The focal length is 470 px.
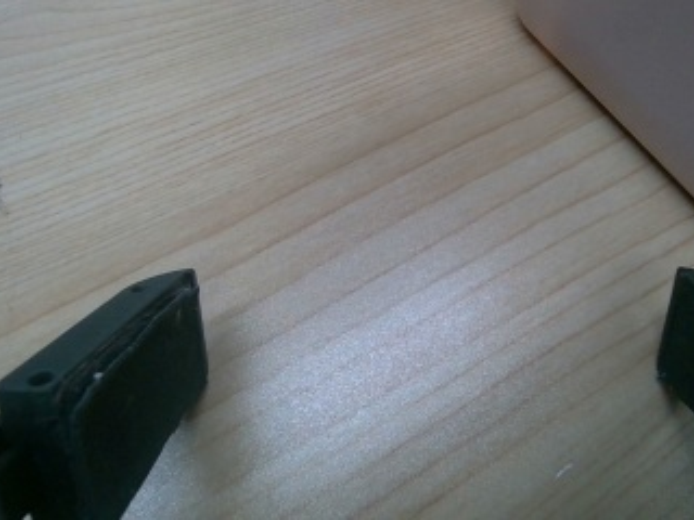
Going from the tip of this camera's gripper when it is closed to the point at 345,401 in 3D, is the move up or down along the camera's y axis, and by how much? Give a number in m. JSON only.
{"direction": "down", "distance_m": 0.023}

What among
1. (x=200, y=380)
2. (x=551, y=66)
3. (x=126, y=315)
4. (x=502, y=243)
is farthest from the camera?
(x=551, y=66)

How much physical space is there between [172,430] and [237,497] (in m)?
0.03

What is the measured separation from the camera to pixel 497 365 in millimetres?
102

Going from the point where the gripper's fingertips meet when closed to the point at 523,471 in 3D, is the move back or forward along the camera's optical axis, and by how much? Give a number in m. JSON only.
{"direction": "back", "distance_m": 0.019}

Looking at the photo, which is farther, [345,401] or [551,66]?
[551,66]

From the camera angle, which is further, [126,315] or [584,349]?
[584,349]

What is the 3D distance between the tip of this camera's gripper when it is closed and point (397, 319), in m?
0.009

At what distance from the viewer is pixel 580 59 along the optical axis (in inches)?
5.09

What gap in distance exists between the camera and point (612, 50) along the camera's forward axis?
11.8cm

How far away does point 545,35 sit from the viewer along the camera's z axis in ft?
0.45

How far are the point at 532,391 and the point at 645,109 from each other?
0.08m

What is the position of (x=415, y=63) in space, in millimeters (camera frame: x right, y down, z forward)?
(21, -60, 142)

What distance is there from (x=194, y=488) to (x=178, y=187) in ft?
0.24

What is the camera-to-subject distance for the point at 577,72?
132mm

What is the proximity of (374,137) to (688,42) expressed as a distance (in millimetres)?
77

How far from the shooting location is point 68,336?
0.221 feet

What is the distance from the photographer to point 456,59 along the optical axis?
5.60 inches

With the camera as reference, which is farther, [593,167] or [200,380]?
[593,167]

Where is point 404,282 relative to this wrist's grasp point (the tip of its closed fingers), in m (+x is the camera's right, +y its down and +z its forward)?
(-0.004, -0.002, 0.000)

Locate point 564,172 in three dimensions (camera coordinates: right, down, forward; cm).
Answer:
(5.9, -2.4, 12.3)

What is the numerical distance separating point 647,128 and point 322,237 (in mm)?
91

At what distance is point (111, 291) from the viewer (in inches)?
4.52

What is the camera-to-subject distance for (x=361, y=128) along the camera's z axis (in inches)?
5.21

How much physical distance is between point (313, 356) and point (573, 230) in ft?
0.23

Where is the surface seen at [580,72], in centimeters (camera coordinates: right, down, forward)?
(6.8, -5.5, 13.2)

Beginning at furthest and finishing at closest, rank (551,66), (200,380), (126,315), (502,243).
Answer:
(551,66), (502,243), (200,380), (126,315)
